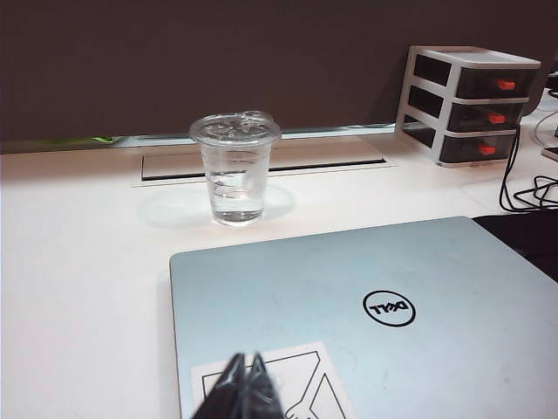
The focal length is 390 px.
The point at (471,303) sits 32 centimeters from the camera.
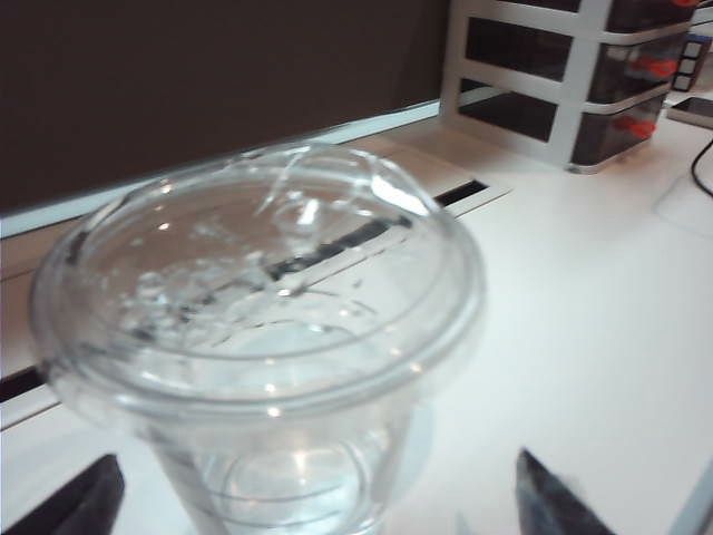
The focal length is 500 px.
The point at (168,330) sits 25 centimeters from the camera.
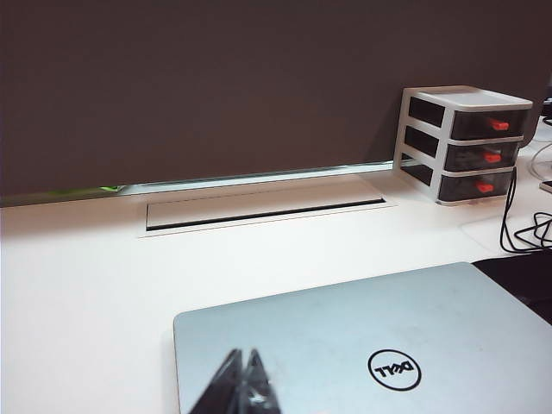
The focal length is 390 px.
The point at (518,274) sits 45 centimeters from the camera.
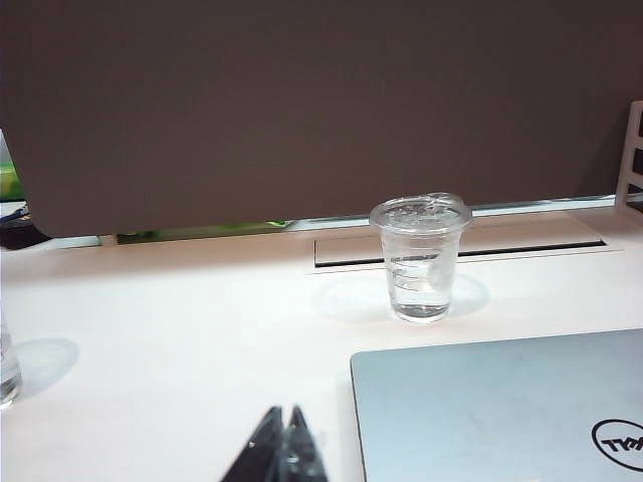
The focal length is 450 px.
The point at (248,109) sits 61 centimeters from the camera.
